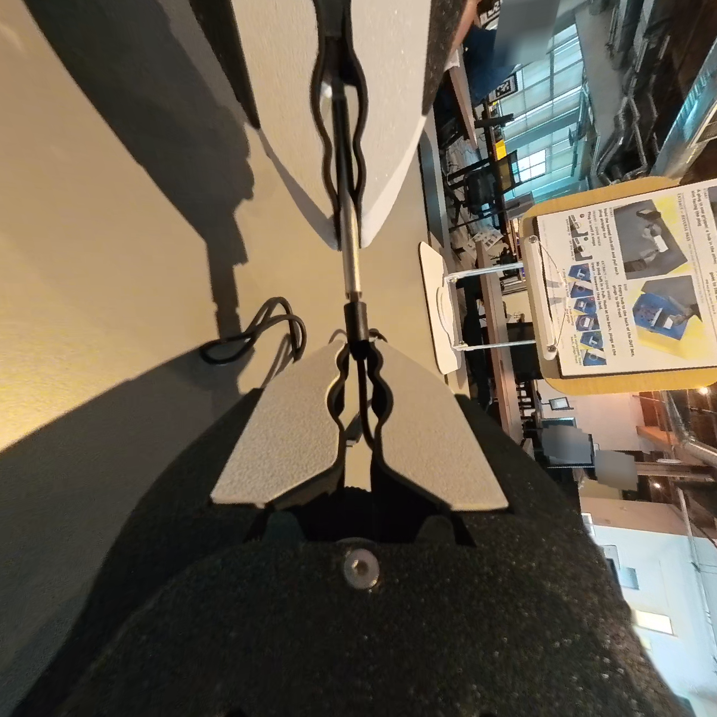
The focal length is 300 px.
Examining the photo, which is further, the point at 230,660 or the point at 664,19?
the point at 664,19

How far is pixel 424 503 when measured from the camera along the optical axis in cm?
6.6

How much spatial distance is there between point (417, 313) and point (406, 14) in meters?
0.354

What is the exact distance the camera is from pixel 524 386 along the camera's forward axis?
3672 millimetres

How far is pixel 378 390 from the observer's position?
0.101 metres

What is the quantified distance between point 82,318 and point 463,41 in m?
3.667

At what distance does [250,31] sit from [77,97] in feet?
0.281

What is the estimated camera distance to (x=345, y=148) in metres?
0.129

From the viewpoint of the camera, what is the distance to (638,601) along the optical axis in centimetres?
492.0

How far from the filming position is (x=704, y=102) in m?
2.940

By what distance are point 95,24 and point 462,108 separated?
2685 millimetres

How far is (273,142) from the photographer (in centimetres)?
11.6

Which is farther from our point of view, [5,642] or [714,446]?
[714,446]

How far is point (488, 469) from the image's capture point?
0.237 feet

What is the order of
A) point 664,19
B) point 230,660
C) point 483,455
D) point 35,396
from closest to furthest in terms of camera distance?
point 230,660 < point 483,455 < point 35,396 < point 664,19

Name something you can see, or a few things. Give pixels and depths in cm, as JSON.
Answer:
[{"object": "plug", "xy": [356, 318], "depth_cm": 13.0}]

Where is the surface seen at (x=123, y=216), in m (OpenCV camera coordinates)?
(-0.104, -0.063, 0.133)

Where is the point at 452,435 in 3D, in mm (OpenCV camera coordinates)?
(25, 21, 81)
